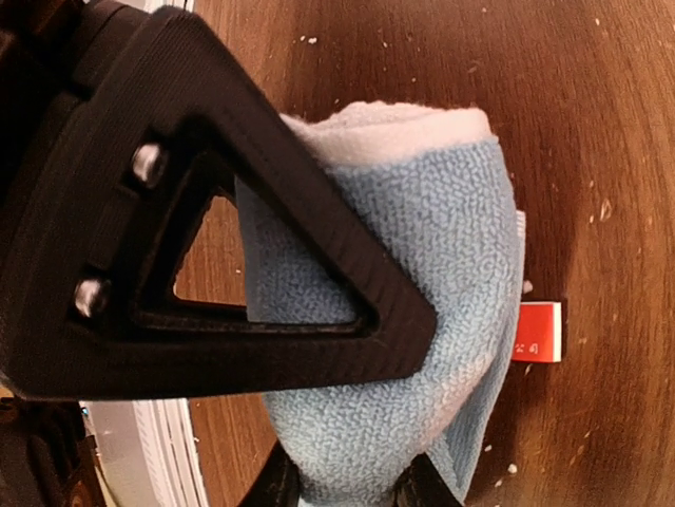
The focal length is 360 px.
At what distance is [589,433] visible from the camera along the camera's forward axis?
7.0cm

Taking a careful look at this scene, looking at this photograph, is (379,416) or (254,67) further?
(254,67)

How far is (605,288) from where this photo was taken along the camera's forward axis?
0.07 m

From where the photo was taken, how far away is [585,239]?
7.3 centimetres

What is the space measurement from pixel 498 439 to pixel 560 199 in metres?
0.07

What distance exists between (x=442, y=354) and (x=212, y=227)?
0.14 metres

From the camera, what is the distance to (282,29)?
0.460 feet

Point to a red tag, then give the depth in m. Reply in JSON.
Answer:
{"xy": [538, 333], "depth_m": 0.080}

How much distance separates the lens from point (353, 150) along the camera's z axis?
64 mm

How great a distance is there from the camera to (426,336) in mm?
70

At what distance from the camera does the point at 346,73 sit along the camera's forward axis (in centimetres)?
11.8

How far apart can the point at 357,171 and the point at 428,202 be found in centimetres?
1.5

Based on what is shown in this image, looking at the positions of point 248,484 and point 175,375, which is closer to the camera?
point 175,375

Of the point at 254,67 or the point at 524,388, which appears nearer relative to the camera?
the point at 524,388

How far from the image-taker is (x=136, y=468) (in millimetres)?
327

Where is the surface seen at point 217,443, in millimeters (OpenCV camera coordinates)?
(-76, 116, 187)

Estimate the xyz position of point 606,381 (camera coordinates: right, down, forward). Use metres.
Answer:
(0.066, 0.033, 0.069)
